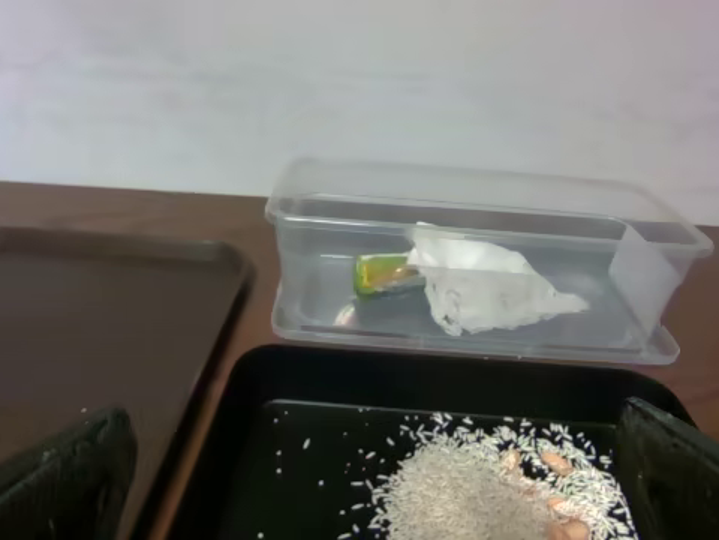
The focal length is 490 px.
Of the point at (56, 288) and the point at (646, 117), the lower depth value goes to the point at (56, 288).
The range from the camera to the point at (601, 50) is 514 millimeters.
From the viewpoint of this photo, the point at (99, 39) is 530 millimeters away.
